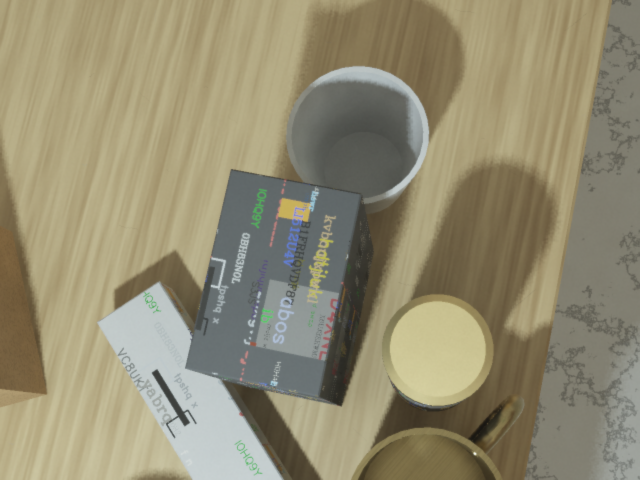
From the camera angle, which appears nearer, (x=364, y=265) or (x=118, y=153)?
(x=364, y=265)

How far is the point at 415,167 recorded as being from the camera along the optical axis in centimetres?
57.7

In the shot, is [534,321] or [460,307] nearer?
[460,307]

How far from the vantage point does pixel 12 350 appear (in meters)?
0.62

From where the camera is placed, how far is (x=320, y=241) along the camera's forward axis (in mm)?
495

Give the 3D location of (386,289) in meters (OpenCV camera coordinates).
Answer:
(0.040, 0.030, 0.649)

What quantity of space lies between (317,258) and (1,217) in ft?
0.90

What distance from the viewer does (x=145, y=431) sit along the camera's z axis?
64.6cm

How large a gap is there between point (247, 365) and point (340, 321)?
5.5 centimetres

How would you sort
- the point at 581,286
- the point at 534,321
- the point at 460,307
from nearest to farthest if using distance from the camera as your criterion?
the point at 460,307, the point at 534,321, the point at 581,286

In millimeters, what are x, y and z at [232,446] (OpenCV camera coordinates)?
(-49, 116, 603)

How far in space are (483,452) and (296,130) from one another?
7.94 inches

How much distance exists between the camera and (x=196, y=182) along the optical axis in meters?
0.67

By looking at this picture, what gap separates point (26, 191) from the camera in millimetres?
680

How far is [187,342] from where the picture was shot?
0.62 meters

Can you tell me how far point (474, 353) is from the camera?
1.659 ft

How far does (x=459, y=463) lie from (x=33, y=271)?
0.29 metres
